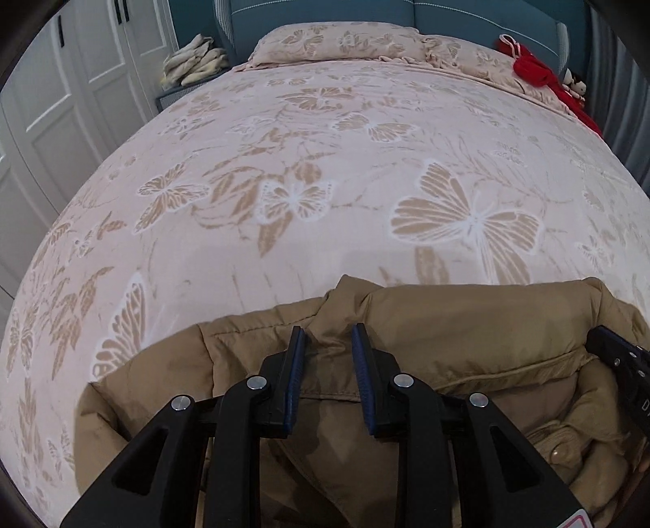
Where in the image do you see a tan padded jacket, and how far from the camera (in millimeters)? (447, 325), 113 millimeters
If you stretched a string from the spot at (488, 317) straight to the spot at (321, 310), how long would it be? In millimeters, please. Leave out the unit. 89
